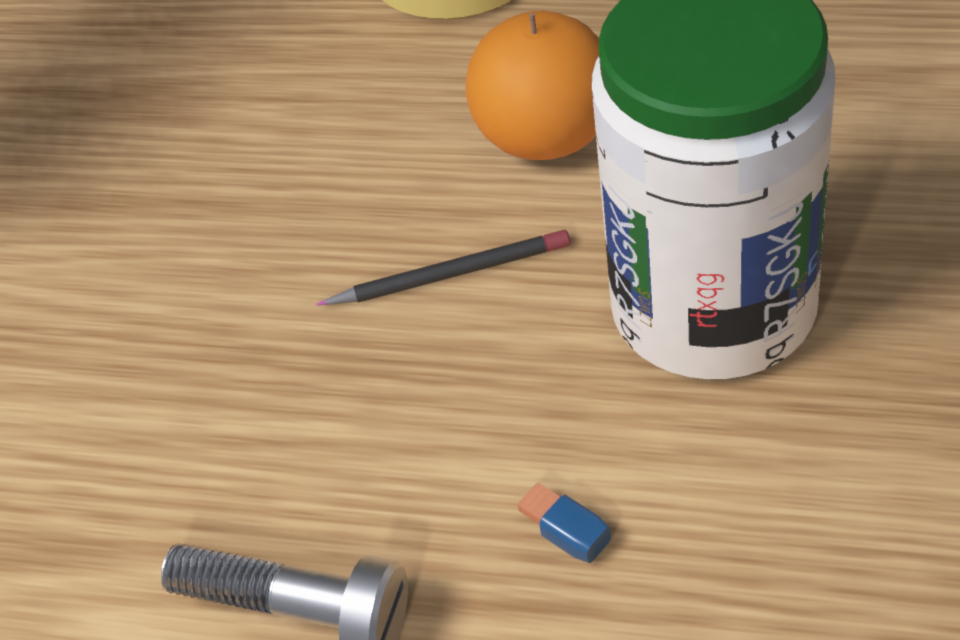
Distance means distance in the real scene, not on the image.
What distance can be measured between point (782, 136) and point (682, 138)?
0.04 m

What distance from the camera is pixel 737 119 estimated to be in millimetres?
522

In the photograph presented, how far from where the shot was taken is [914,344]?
0.64 metres

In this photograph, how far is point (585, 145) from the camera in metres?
0.72

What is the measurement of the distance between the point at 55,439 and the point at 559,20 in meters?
0.29

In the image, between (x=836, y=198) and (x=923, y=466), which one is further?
(x=836, y=198)

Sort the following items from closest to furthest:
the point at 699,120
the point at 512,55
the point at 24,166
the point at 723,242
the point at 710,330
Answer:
the point at 699,120
the point at 723,242
the point at 710,330
the point at 512,55
the point at 24,166

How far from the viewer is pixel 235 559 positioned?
580 mm

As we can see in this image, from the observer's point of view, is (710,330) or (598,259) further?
(598,259)

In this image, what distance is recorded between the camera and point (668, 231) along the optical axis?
0.57 meters

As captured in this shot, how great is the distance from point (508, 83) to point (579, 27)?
0.147 ft

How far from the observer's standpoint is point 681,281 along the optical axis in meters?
0.59

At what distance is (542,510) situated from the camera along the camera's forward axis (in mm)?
594

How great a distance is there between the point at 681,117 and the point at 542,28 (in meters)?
0.18

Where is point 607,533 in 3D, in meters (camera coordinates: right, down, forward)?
(0.049, 0.082, 0.587)

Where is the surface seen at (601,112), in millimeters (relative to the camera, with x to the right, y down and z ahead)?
(44, -76, 555)

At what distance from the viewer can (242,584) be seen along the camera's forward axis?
0.57 m

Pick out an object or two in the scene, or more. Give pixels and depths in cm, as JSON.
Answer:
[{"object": "plug", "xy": [566, 523], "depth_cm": 58.6}, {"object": "bolt", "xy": [295, 589], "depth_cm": 56.5}]
